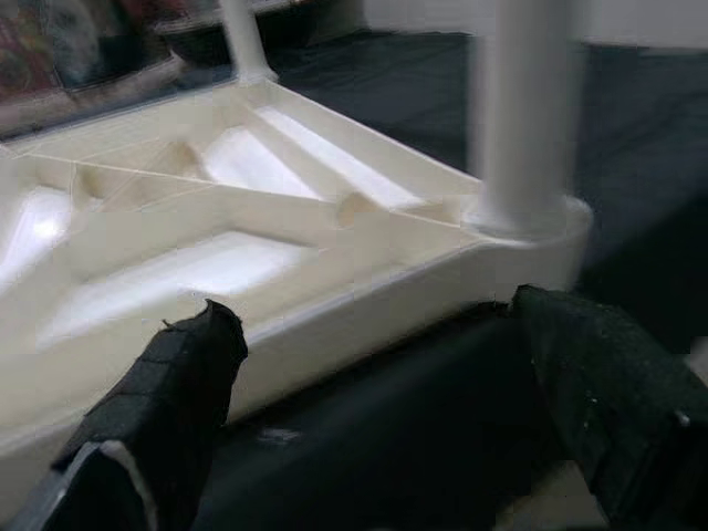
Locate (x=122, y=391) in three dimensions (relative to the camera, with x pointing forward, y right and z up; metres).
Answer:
(0.069, -0.035, -0.019)

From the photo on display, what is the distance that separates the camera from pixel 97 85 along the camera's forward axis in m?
0.93

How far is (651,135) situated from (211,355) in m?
0.39

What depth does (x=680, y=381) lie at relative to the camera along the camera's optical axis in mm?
64

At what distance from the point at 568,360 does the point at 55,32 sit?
112.1 cm

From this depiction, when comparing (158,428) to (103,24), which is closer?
(158,428)

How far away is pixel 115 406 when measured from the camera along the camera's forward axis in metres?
0.07

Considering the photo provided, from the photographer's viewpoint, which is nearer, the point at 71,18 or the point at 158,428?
the point at 158,428

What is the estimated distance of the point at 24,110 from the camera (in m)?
0.90

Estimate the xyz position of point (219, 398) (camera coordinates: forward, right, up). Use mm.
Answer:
(88, -26, -26)

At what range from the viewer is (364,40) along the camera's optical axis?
815 millimetres

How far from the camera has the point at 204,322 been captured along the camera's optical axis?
0.298 ft

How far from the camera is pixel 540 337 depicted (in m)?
0.09

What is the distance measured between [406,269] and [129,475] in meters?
0.12

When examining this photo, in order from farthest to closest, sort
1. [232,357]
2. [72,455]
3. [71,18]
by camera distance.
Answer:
1. [71,18]
2. [232,357]
3. [72,455]

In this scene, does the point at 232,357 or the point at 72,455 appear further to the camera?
the point at 232,357

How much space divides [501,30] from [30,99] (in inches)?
41.54

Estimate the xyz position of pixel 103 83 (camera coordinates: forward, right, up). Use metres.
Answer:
(0.932, -0.511, 0.368)

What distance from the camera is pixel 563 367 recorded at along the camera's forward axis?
8.4cm

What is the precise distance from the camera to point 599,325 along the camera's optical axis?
0.249 ft

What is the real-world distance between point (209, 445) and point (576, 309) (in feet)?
0.24

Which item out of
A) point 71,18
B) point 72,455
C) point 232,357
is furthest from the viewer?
point 71,18
